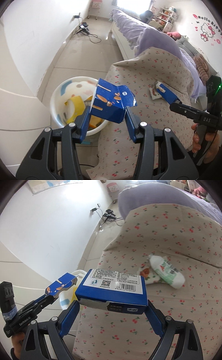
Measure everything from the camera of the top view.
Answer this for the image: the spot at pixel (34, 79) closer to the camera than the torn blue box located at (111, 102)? no
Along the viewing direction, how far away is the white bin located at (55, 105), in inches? 8.7 in
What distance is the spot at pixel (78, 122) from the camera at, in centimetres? 8.1 cm
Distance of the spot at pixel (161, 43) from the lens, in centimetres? 28.1 cm
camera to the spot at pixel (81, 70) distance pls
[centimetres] 70.3 cm
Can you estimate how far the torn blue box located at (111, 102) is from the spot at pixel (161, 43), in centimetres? 35.0 cm
